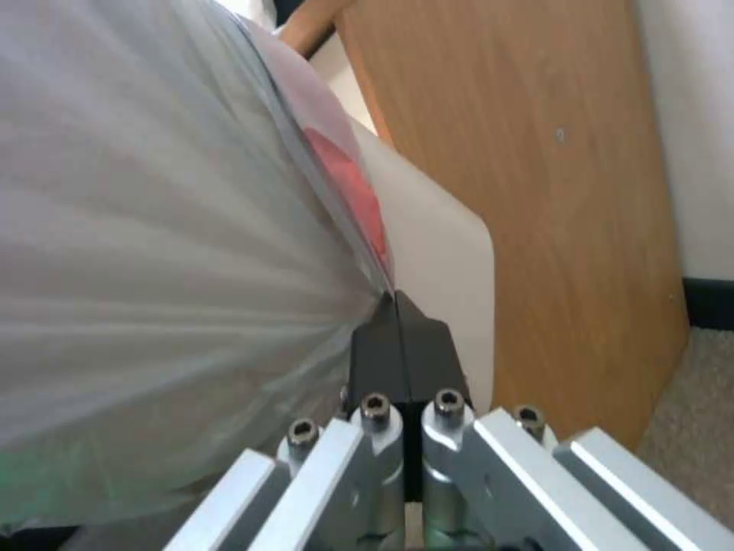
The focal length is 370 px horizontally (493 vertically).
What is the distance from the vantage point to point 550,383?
352 millimetres

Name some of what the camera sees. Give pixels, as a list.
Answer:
- bag (191, 252)

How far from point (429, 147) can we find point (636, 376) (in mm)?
351

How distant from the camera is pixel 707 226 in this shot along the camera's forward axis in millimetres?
447

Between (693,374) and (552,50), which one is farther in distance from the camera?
(693,374)

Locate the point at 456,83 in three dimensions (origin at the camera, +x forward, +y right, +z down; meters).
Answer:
(0.275, 0.065, -0.108)

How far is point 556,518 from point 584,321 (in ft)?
1.21

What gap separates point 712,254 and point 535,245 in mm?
305

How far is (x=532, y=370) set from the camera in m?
0.34

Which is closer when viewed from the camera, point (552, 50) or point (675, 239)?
point (552, 50)

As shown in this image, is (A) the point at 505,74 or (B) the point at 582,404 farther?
(B) the point at 582,404

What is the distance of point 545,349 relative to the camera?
1.137ft

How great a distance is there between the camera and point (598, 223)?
1.255 feet

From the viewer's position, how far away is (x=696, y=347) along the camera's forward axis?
46.5 cm

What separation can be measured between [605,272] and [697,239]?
7.00 inches

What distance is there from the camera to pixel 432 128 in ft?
0.87

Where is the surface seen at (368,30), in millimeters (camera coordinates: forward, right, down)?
(234, 0, -118)

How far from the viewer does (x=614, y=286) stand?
403 mm
